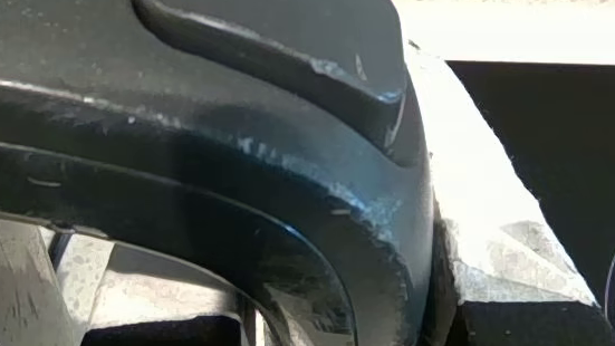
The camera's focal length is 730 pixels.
**For pixel (489, 40) and pixel (603, 214), which is farther from the camera? Tell me briefly.**
Pixel (489, 40), by depth.

**How far away from the viewer does pixel (576, 92) sit, in cm? Answer in a sentence.**
The camera is 39.7 centimetres from pixel (576, 92).

**how far is pixel (447, 37) from pixel (489, 40) in real life
Use cm. Tell me briefly.**
Best guess: 2.4 centimetres.

**Pick the nearer of pixel (490, 238) and pixel (447, 37). Tell me briefly.**
Pixel (490, 238).

**So how far away from us is pixel (551, 11) in this picture, in cm? Tell me briefly.**
Maybe 43.0 centimetres.

**Estimate the camera's range to pixel (512, 35). Use cm. Answer in a sentence.**
Its depth is about 42.3 centimetres.

